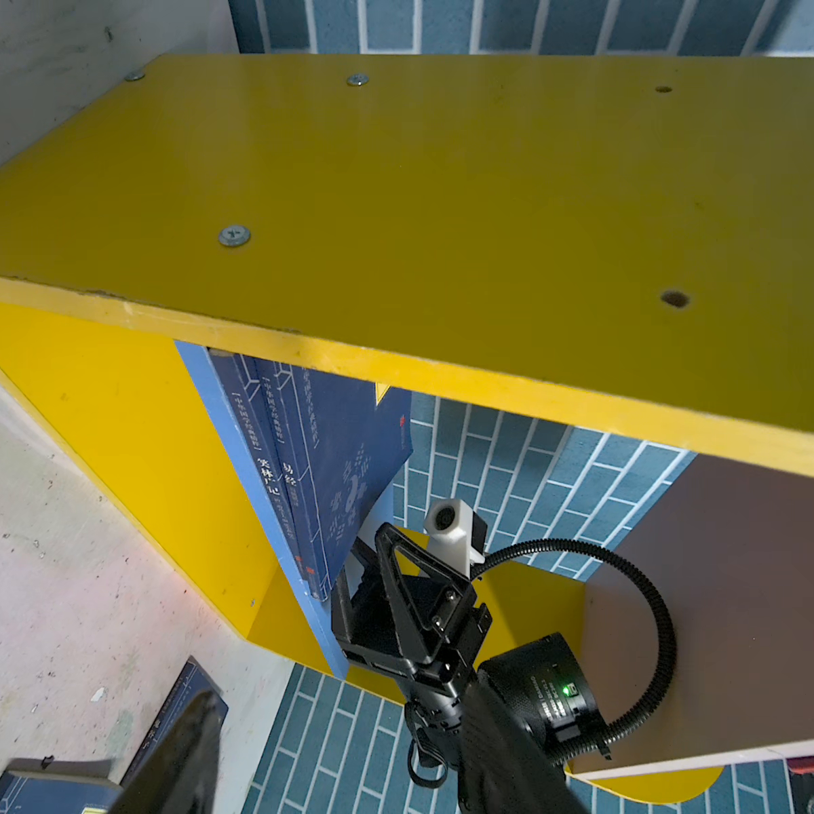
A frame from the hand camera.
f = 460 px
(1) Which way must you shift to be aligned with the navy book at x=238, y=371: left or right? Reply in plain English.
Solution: With respect to the fingers, the navy book at x=238, y=371 is located on the left.
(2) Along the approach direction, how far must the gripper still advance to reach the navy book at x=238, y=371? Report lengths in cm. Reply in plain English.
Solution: The remaining forward travel before the fingers are even with the navy book at x=238, y=371 is 8.1 centimetres.
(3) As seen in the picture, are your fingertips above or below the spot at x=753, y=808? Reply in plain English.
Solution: The fingertips appear above the spot at x=753, y=808 in the picture.
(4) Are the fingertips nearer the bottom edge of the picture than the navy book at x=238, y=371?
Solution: Yes.
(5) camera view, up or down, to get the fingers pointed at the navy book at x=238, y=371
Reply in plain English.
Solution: Aiming the end effector at the navy book at x=238, y=371 requires, in the camera image, a move up.
